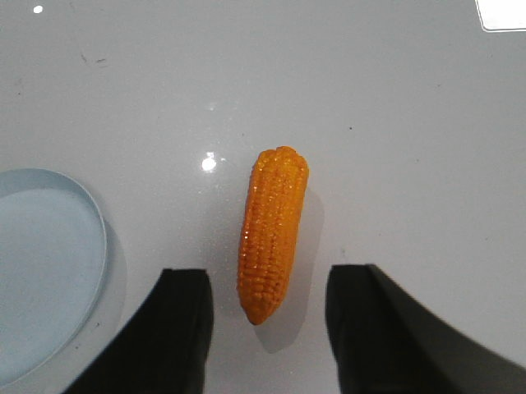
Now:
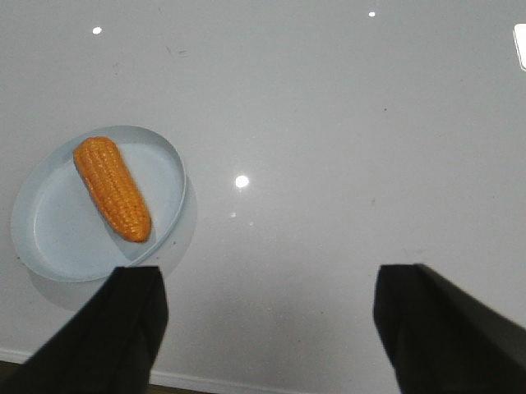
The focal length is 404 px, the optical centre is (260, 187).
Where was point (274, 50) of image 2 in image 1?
[213, 54]
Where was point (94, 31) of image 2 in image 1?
out of view
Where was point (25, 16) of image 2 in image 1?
out of view
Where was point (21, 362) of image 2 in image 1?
out of view
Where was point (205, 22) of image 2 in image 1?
[127, 21]
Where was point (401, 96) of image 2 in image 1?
[369, 108]
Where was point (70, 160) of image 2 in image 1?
out of view
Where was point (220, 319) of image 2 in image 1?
out of view
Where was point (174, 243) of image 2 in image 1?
[98, 323]
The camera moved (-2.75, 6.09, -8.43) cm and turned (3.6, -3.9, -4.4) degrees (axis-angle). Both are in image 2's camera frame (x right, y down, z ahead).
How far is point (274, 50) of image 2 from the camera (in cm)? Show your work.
Match in image 1: (213, 54)
Lens distortion: small
Without the rotation = (213, 54) rotated by (-3.6, 3.9, 4.4) degrees = (250, 80)
Parallax in y = 80 - 50 = 30 px
Pixels from centre = 80 - 187 = -107 px
Depth = (focal length * move down - pixels from centre * move ahead) / parallax = (404 * 6.09 - (-107) * (-8.43)) / 30 = (2460.36 - 902.01) / 30 = 1558.35 / 30 = 51.9 cm
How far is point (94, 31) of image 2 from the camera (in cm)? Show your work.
Match in image 1: out of view, so can't triangulate
Depth by eye: about 59.1 cm
